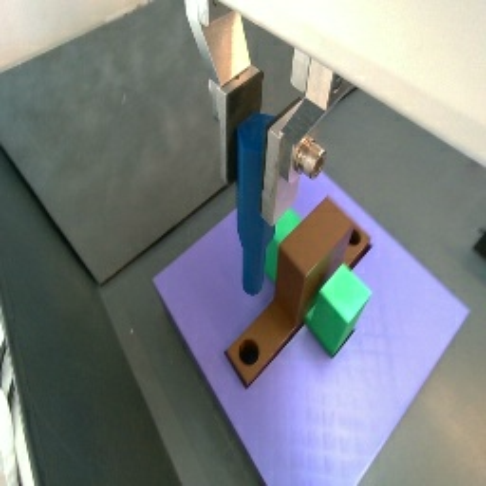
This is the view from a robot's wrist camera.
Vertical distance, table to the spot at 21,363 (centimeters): 13.7
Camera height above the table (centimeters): 32.6
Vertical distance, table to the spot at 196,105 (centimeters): 7.9
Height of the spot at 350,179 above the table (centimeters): 0.0
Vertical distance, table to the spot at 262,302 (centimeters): 5.3
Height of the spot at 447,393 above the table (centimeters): 0.0
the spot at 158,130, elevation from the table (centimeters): 7.9
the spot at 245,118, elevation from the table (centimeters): 23.7
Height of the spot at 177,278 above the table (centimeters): 5.3
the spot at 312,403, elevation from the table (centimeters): 5.4
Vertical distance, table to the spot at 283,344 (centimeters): 5.3
